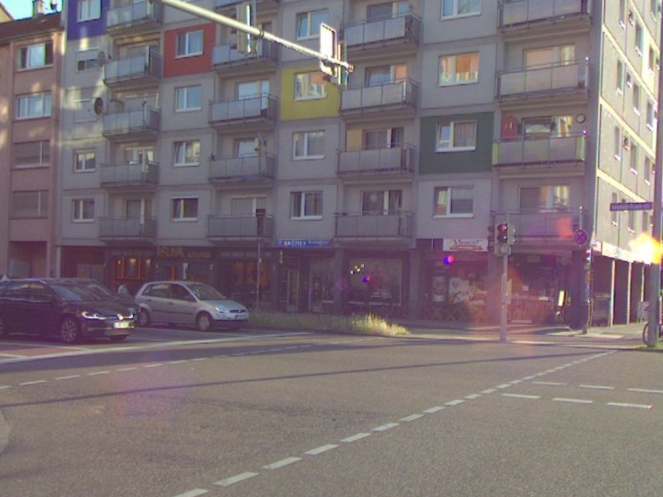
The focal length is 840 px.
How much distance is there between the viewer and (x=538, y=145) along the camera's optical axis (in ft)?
113

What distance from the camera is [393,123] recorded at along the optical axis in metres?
39.0

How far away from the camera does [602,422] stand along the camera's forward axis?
30.4ft

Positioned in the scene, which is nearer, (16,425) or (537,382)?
(16,425)

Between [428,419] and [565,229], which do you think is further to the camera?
[565,229]

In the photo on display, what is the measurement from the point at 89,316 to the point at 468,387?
10334mm

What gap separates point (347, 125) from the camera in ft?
130

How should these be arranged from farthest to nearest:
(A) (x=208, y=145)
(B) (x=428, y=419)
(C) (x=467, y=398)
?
(A) (x=208, y=145), (C) (x=467, y=398), (B) (x=428, y=419)

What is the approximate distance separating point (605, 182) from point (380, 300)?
1186cm

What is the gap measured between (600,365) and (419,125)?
23.1 metres

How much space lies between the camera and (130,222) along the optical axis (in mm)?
44299

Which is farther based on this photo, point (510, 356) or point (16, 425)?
point (510, 356)

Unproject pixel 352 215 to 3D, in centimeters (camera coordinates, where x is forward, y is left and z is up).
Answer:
(3826, -92, 145)

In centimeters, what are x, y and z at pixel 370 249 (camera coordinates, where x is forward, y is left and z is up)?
(4176, -189, -7)

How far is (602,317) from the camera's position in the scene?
38.6 meters

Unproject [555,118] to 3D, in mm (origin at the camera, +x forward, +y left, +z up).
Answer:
(35632, -9180, 5152)

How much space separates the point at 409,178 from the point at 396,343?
18.5m

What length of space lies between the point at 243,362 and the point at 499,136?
23467 millimetres

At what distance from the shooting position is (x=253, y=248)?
138ft

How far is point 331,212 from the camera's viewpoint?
3967cm

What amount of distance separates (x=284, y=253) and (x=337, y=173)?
198 inches

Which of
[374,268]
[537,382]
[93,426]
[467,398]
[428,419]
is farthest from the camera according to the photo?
[374,268]

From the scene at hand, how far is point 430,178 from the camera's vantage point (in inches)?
1475
